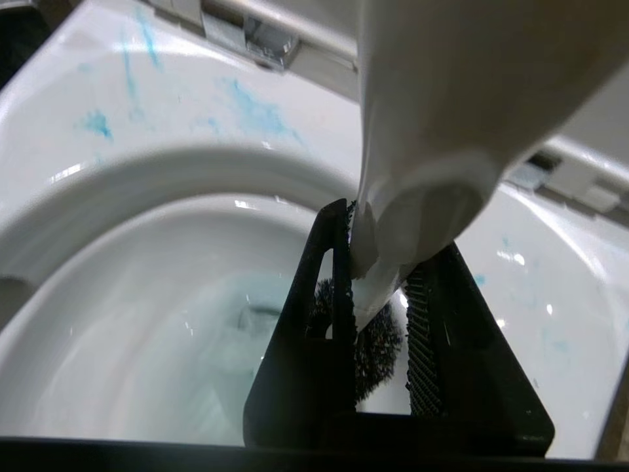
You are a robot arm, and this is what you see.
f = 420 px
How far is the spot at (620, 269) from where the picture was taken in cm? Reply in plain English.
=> Maybe 23.8 cm.
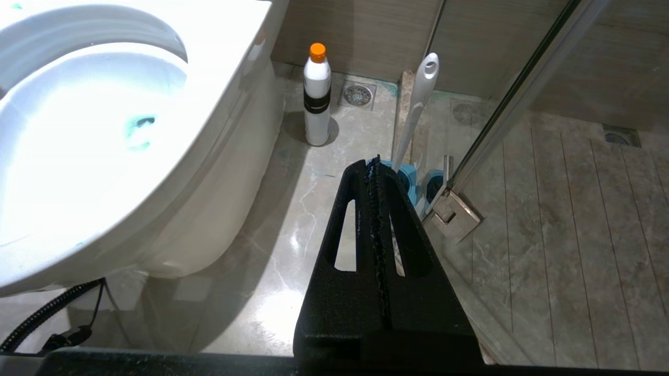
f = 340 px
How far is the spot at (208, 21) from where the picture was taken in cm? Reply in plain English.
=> Maybe 47.8 cm.
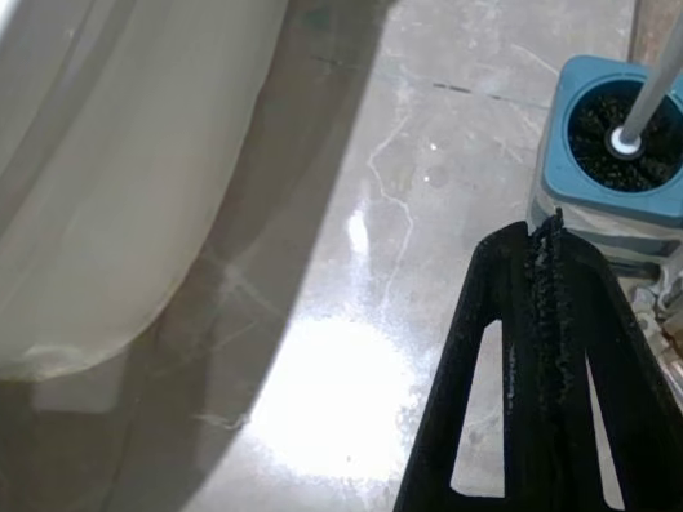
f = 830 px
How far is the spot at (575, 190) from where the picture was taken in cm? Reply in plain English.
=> Maybe 50.5 cm.
